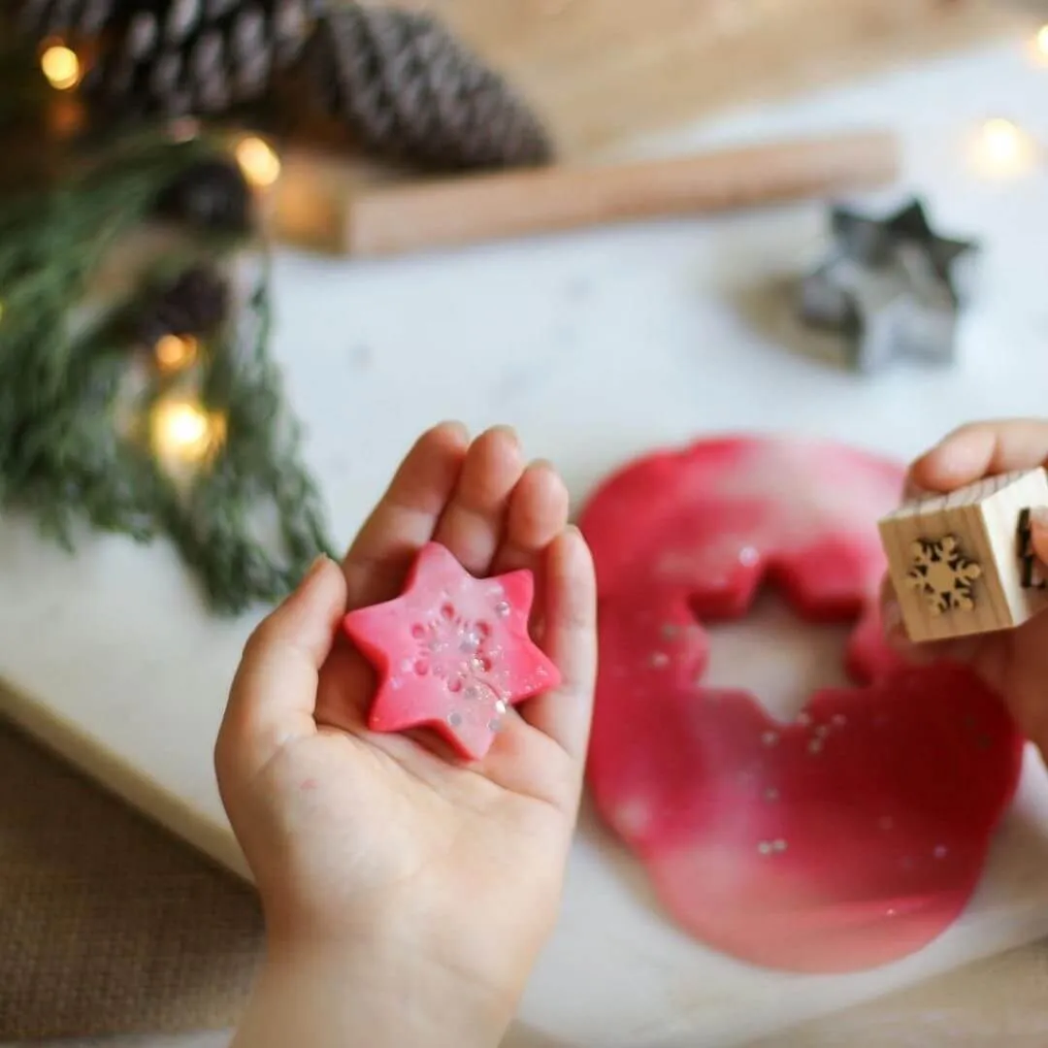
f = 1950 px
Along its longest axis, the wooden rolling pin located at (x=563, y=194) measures nineteen centimetres.
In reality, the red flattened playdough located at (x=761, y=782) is fourteen centimetres wide.
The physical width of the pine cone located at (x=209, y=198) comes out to three centimetres.
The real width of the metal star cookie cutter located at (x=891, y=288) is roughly five centimetres.
